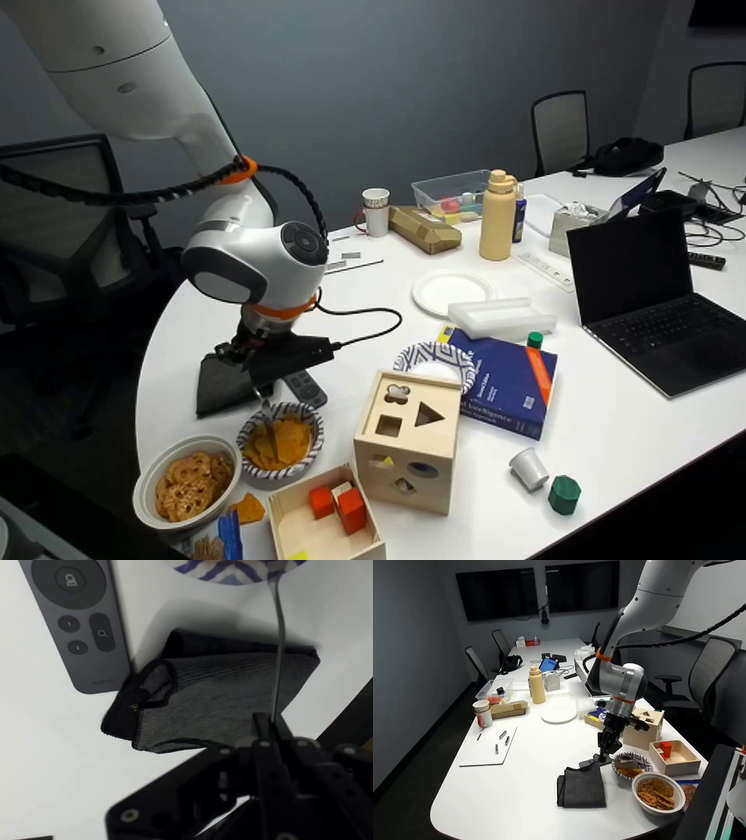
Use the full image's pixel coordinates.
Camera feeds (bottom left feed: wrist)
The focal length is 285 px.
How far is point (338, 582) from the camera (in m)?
0.222
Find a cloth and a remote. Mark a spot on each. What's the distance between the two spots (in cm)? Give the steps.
Cloth: pixel (212, 696), depth ≈ 26.9 cm
Remote: pixel (92, 649), depth ≈ 20.7 cm
Difference across the image ≈ 9.3 cm
Depth difference = 26.9 − 20.7 = 6.2 cm
Total distance = √(difference across the image² + depth difference²) = √(9.3² + 6.2²) = 11.2 cm
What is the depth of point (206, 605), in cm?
20.9
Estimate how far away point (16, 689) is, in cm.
22.6
